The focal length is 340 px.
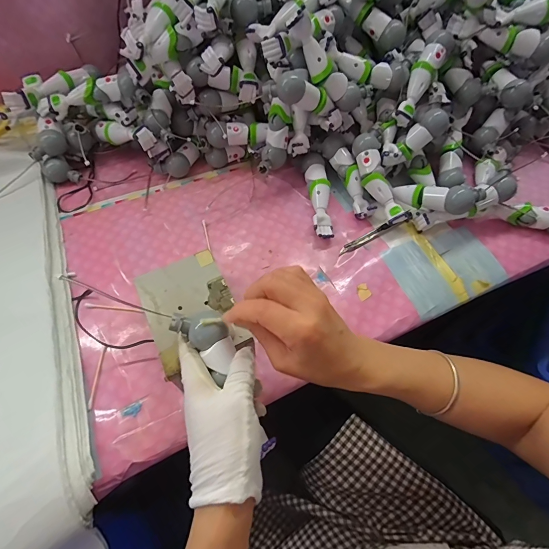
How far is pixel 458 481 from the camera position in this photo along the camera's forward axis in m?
1.085

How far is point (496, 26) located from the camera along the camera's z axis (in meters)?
0.458

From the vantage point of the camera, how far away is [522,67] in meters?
0.520

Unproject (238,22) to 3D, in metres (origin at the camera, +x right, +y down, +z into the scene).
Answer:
(-0.047, -0.334, 0.452)

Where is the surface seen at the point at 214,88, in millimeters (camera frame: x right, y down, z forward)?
(-85, -262, 483)

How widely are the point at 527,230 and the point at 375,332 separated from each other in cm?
28.3

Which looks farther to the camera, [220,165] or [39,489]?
[220,165]

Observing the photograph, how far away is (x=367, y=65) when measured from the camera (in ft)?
1.499

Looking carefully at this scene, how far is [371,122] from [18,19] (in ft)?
1.785

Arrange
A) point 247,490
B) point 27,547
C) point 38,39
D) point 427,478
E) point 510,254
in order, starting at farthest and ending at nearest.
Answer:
point 38,39
point 510,254
point 427,478
point 27,547
point 247,490

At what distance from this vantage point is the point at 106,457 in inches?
13.42

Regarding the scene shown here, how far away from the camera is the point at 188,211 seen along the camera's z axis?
49.9cm

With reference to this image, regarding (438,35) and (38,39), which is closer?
(438,35)

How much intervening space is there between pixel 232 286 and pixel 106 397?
188mm

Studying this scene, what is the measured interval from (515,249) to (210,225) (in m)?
0.433

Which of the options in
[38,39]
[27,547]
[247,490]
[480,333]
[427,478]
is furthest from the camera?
[480,333]

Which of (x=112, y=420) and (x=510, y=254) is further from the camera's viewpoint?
(x=510, y=254)

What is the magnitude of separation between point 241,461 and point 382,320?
0.252 meters

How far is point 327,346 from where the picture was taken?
0.269 metres

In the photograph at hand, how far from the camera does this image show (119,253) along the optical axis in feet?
1.510

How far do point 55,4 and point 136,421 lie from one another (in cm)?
59.7

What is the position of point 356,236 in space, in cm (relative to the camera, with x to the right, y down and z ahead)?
(11.8, -5.4, 48.8)

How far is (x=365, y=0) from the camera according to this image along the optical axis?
0.458 m
